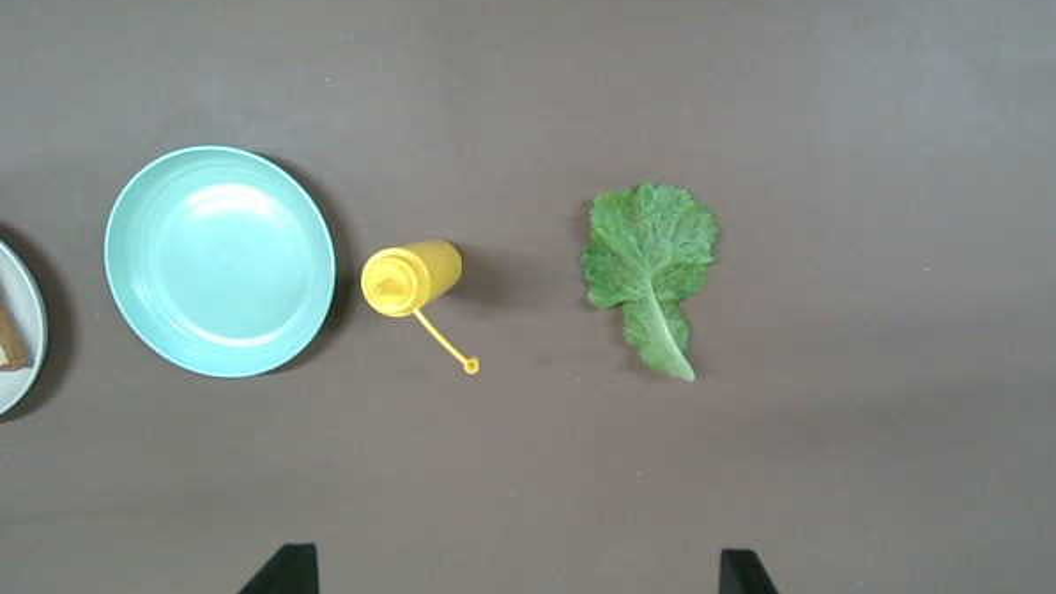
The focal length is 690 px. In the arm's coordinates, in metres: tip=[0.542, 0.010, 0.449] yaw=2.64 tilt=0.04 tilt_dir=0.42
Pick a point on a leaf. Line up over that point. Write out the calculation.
Leaf: pixel (646, 258)
Going straight down, the gripper lands at: (565, 308)
Gap right in the picture ≈ 0.070 m
Gap up in the picture ≈ 0.045 m
Picture right, in the arm's axes = (cos(yaw), sin(yaw)) = (cos(2.64), sin(2.64)) = (-0.877, 0.481)
Picture up, in the arm's axes = (-sin(yaw), cos(yaw)) = (-0.481, -0.877)
Move = gap right × picture right + gap up × picture up = 0.070 × (-0.877, 0.481) + 0.045 × (-0.481, -0.877) = (-0.083, -0.006) m
Goal = tip + move = (0.542, 0.010) + (-0.083, -0.006) = (0.459, 0.004) m
Distance to move = √((-0.083)² + (-0.006)²) = 0.083 m
Lined up before moving (within 0.02 m)? 0.083 ≥ 0.02, so no
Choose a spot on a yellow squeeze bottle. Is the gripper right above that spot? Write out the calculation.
Yellow squeeze bottle: pixel (402, 278)
Going straight down, the gripper lands at: (565, 308)
Gap right in the picture ≈ -0.105 m
Gap up in the picture ≈ 0.042 m
Picture right, in the arm's axes = (cos(yaw), sin(yaw)) = (cos(2.64), sin(2.64)) = (-0.877, 0.481)
Picture up, in the arm's axes = (-sin(yaw), cos(yaw)) = (-0.481, -0.877)
Move = gap right × picture right + gap up × picture up = -0.105 × (-0.877, 0.481) + 0.042 × (-0.481, -0.877) = (0.072, -0.087) m
Goal = tip + move = (0.542, 0.010) + (0.072, -0.087) = (0.614, -0.077) m
Distance to move = √(0.072² + (-0.087)²) = 0.113 m
Lined up (within 0.02 m)? 0.113 ≥ 0.02, so no
